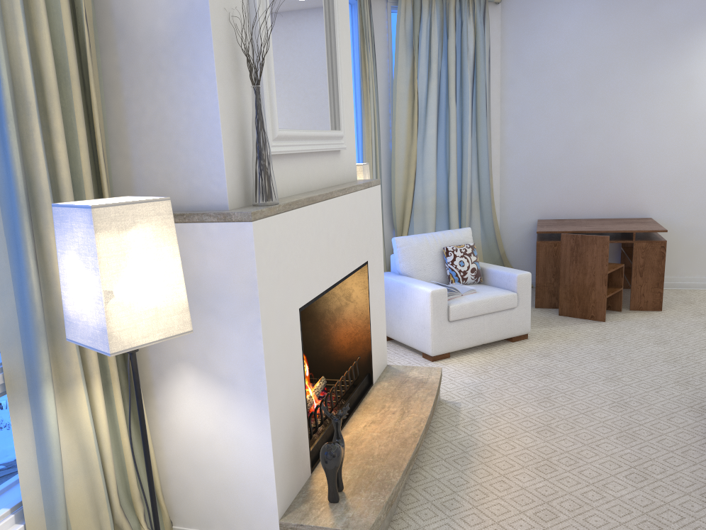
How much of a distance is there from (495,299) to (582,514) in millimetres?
1879

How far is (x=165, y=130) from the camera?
1.84 meters

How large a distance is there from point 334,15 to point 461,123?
269 centimetres

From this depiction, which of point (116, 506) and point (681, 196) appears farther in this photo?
point (681, 196)

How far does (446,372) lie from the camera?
11.8 feet

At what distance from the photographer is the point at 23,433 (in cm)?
155

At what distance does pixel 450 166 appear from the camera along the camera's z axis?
5.11 meters

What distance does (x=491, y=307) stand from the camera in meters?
3.91

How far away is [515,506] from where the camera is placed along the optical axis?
2.23 meters

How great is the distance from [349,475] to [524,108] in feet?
13.3

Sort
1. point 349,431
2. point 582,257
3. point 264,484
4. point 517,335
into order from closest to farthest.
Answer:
point 264,484 → point 349,431 → point 517,335 → point 582,257

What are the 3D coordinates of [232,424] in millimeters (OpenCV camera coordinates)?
(-368, 488, 1894)

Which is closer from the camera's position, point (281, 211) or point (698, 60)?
point (281, 211)

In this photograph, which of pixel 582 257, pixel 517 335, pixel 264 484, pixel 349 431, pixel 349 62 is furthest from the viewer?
pixel 582 257

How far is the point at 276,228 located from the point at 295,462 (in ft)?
2.55

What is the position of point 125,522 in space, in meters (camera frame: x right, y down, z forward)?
(-0.65, 0.74, 1.75)

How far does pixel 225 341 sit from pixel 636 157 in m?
4.43

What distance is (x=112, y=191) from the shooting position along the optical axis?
6.03 ft

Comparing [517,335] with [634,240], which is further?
[634,240]

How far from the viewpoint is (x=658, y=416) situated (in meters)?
2.90

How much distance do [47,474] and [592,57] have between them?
4989 mm

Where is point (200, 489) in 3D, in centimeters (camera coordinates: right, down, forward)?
(-49, 72, 198)

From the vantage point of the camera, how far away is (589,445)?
266cm
